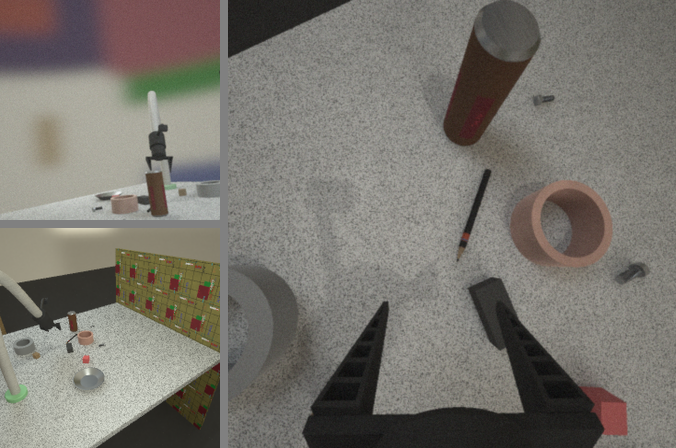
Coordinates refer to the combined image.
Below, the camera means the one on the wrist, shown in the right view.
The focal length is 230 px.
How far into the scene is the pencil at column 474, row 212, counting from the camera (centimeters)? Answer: Roughly 27.6 cm from the viewpoint.
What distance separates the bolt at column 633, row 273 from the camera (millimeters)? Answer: It's roughly 306 mm from the lens.
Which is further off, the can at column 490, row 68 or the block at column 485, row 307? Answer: The block, I'd say.
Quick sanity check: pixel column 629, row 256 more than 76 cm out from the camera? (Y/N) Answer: N.
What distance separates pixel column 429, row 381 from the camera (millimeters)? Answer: 241 mm, roughly.
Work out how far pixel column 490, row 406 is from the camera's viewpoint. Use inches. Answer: About 9.9 in.
